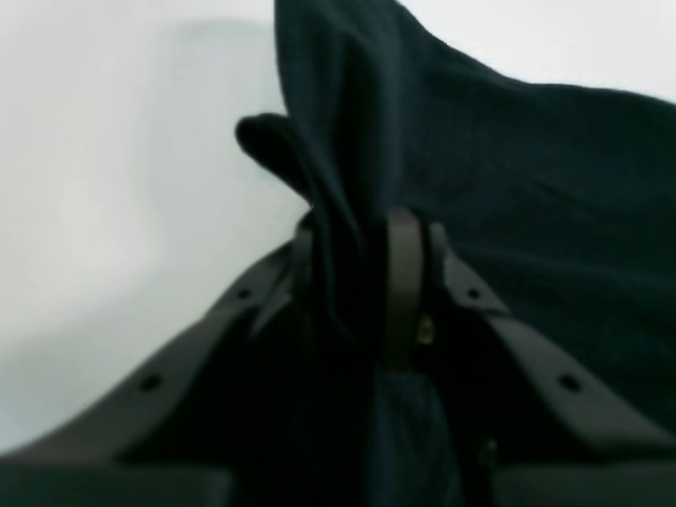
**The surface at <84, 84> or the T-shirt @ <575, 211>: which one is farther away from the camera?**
surface at <84, 84>

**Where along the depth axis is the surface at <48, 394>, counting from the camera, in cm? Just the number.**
14.5

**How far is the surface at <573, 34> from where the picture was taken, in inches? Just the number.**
6.6

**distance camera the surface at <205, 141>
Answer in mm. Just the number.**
166

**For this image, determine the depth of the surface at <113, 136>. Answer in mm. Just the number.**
168

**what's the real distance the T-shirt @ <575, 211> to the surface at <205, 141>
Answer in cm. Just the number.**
15.4

